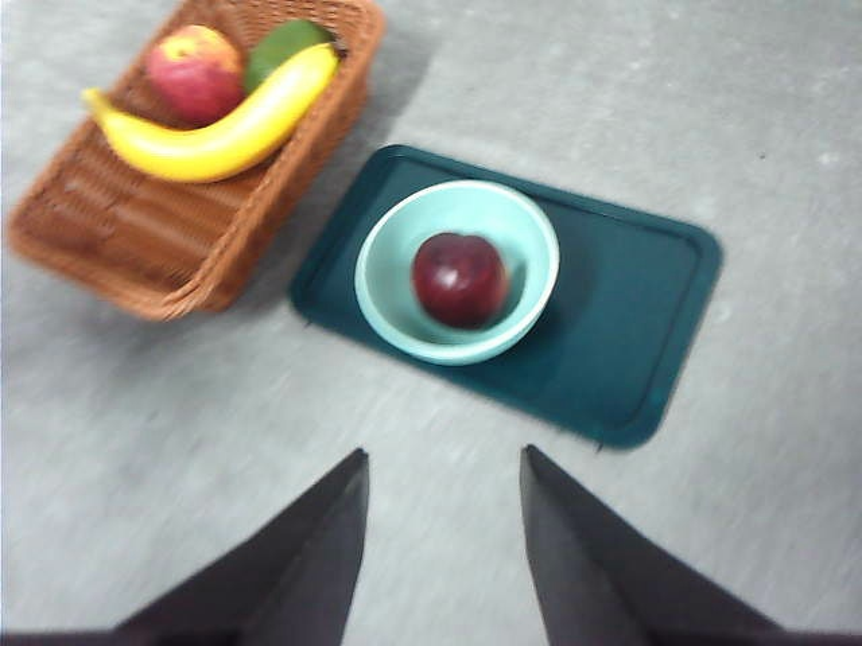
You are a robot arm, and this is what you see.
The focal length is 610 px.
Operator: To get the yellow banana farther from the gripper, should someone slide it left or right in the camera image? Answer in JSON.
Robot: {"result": "left"}
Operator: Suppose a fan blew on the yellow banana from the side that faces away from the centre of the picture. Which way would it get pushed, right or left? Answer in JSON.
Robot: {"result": "right"}
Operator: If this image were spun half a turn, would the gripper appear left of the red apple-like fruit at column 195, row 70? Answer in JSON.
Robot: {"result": "yes"}
